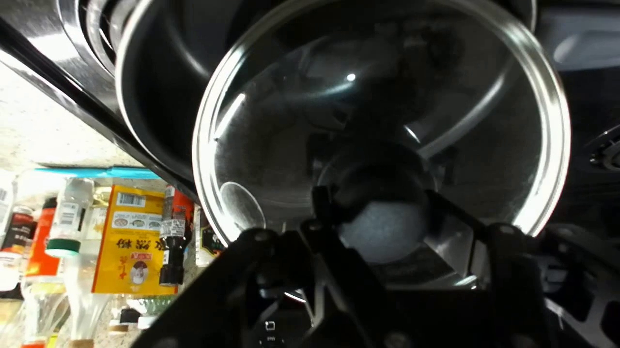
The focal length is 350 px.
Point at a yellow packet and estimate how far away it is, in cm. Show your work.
Pixel: (130, 260)
Edge pixels: (134, 293), (138, 189)
Apparent size = sqrt((138 - 134)^2 + (293 - 189)^2) = 104 px
True size ≈ 16.7 cm
Depth = focal length * true size / apparent size = 350 * 16.7 / 104 = 56.2 cm
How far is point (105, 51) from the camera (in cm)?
24.7
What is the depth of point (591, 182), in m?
0.533
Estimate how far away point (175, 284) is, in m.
0.542
